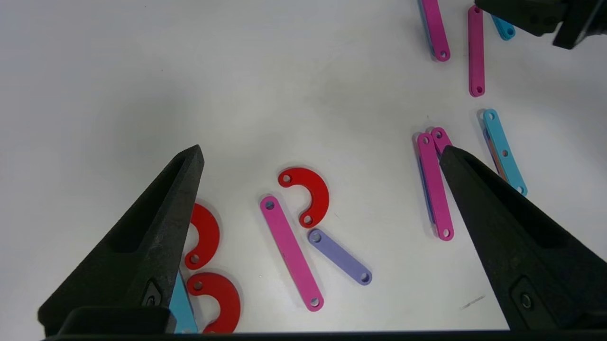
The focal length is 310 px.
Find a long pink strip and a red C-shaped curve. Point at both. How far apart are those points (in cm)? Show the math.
Long pink strip: at (430, 168), depth ≈ 36.4 cm
Red C-shaped curve: at (296, 175), depth ≈ 33.9 cm
Gap in the image plane ≈ 16.0 cm
Depth gap = 36.4 - 33.9 = 2.5 cm
Straight-line distance = √(gap in the image plane² + depth gap²) = √(16.0² + 2.5²) = 16.2 cm
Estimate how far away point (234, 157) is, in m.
0.333
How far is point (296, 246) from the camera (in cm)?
32.4
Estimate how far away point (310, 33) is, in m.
0.368
